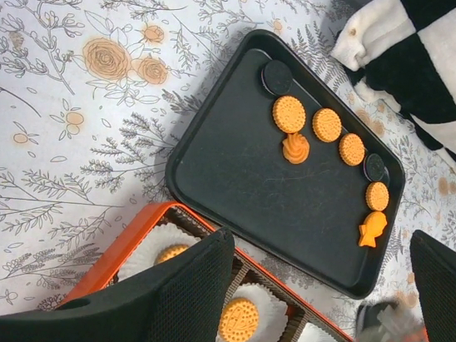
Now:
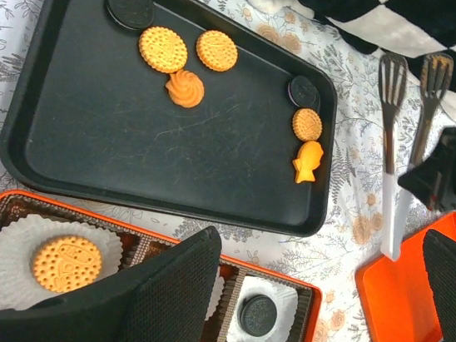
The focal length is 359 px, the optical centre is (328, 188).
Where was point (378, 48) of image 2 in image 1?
[442, 148]
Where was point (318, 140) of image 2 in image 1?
[383, 211]
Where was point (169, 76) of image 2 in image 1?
[287, 135]
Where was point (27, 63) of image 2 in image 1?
[204, 105]
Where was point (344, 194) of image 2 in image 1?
[390, 267]
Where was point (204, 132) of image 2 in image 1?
[299, 186]
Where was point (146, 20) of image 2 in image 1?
[284, 89]
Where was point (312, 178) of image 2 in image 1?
[373, 244]
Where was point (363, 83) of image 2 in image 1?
[423, 173]
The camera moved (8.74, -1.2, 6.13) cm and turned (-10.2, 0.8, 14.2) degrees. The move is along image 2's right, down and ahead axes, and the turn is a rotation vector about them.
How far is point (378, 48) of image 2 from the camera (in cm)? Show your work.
Match in image 1: (442, 148)
Lens distortion: small
Corrected for the turn = (442, 148) rotated by (10.2, -0.8, -14.2) degrees = (419, 54)
Shift in x = 419 - 378 = 41 px
Pixels from centre = 419 - 328 = 91 px
Depth = (focal length · move right - pixels from centre · move ahead) / shift = (359 · 8.74 - 91 · 6.13) / 41 = (3137.66 - 557.83) / 41 = 2579.83 / 41 = 62.9 cm
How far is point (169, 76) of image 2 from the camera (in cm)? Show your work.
Match in image 1: (287, 135)
Lens distortion: small
Corrected for the turn = (287, 135) rotated by (10.2, -0.8, -14.2) degrees = (260, 81)
Shift in x = 260 - 169 = 91 px
Pixels from centre = 260 - 328 = -68 px
Depth = (focal length · move right - pixels from centre · move ahead) / shift = (359 · 8.74 - (-68) · 6.13) / 91 = (3137.66 - (-416.84)) / 91 = 3554.5 / 91 = 39.1 cm
